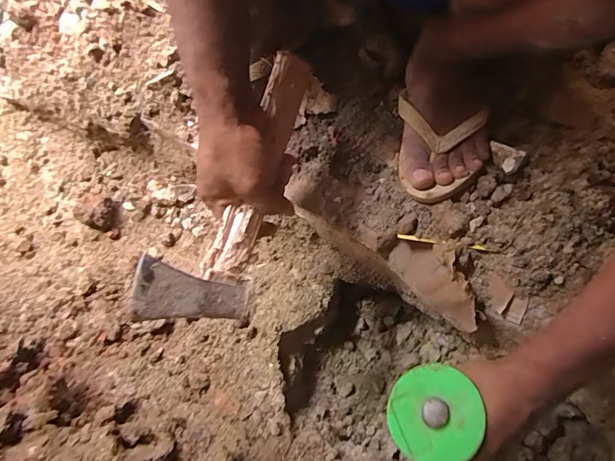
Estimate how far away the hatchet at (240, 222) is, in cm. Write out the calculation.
Endpoints: (280, 51), (211, 319)
Real size ≈ 26.5 cm
Size in the image = sqrt((280 - 211)^2 + (319 - 51)^2) = 277 px
Focal length ≈ 420 px
Distance = focal length * real size / size in the image = 420 * 26.5 / 277 = 40.2 cm
